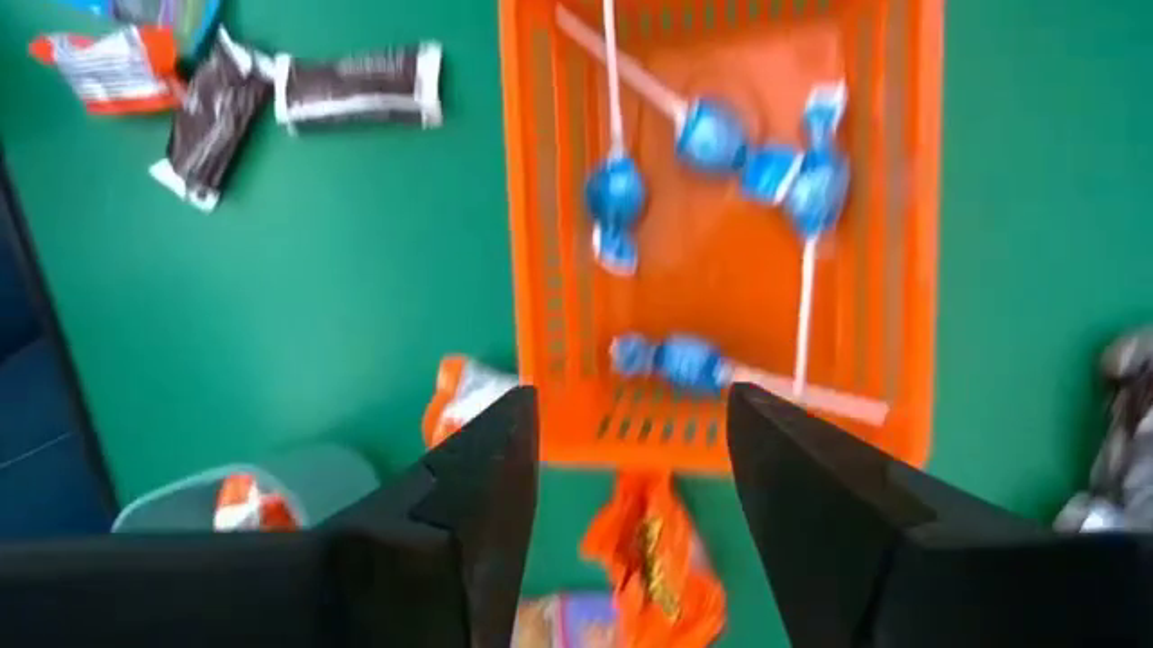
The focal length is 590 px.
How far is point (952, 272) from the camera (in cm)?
19.3
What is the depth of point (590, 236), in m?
0.216
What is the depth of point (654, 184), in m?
0.214
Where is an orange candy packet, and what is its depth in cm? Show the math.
Pixel: (642, 540)
Edges: (613, 583), (701, 543)
Size in the image = √((701 − 613)² + (583 − 543)²) = 97 px
Real size ≈ 3.7 cm
Depth = focal length × real size / size in the image = 590 × 3.7 / 97 = 22.5 cm
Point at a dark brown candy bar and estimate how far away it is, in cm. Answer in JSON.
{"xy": [379, 87], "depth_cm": 23.2}
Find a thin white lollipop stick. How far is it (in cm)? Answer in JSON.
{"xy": [651, 89], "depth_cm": 21.0}
